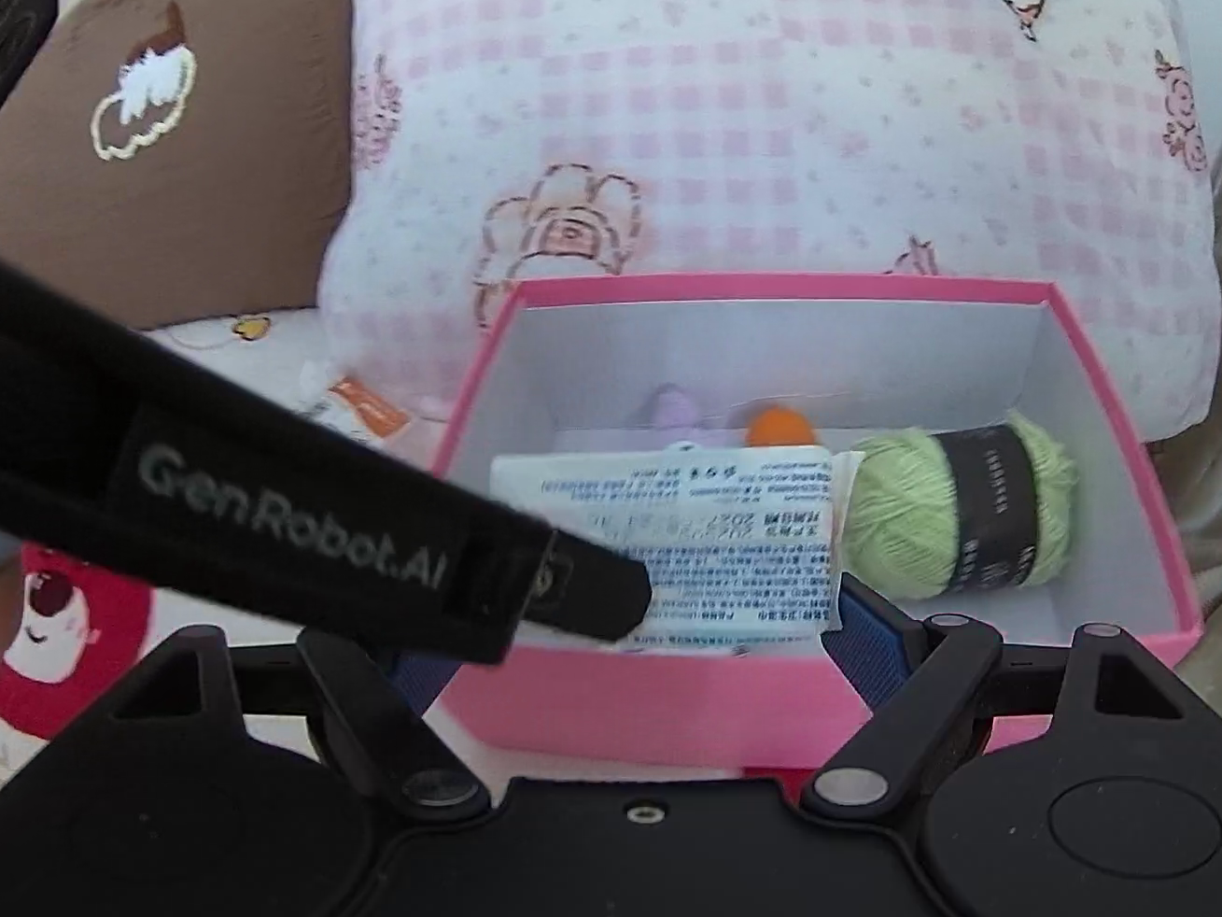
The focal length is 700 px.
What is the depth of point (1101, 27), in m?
0.310
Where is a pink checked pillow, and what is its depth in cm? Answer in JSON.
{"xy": [694, 67], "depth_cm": 36.5}
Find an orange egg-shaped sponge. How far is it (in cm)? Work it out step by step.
Pixel: (777, 426)
Endpoints: (748, 427), (810, 424)
Size in pixels = sqrt((810 - 748)^2 + (427 - 424)^2) = 62 px
Real size: about 3.3 cm
Depth = focal length * real size / size in pixels = 700 * 3.3 / 62 = 37.3 cm
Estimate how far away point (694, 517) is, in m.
0.135
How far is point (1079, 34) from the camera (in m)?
0.314
